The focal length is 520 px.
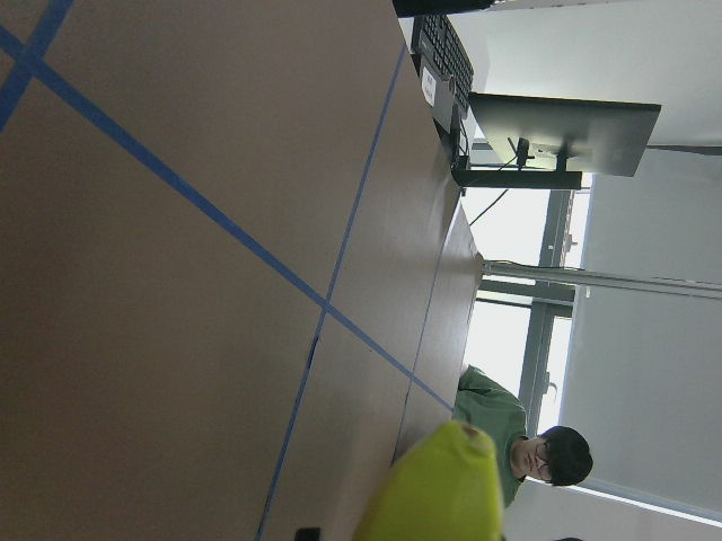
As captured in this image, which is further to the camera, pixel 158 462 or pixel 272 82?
pixel 272 82

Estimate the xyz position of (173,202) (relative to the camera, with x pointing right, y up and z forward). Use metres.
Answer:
(-0.135, 0.051, 0.375)

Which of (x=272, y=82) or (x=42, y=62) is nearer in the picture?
(x=42, y=62)

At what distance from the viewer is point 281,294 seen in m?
0.521

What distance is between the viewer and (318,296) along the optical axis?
59.3 centimetres

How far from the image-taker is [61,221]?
11.79 inches

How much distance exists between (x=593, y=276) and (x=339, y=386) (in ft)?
2.902

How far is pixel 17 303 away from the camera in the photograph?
0.926 ft

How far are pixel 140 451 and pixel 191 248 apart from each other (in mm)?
152

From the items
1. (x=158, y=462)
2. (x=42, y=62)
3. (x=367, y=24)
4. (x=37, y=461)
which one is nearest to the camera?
(x=42, y=62)

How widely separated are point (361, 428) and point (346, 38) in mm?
517

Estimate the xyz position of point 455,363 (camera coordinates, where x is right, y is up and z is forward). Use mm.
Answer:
(224, -216, 1244)

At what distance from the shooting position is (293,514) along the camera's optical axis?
0.601 meters

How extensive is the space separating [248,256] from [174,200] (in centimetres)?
10.3

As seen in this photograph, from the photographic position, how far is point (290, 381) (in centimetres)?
55.8

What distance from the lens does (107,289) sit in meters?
0.334

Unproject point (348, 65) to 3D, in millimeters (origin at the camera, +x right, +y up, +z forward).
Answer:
(-14, 232, 586)

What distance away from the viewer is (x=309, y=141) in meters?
0.534

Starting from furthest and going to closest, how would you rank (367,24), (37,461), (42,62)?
(367,24) → (37,461) → (42,62)

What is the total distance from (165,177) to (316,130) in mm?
214

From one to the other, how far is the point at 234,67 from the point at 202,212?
0.120m

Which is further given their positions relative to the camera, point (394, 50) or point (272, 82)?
point (394, 50)

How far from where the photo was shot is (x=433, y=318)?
1034mm
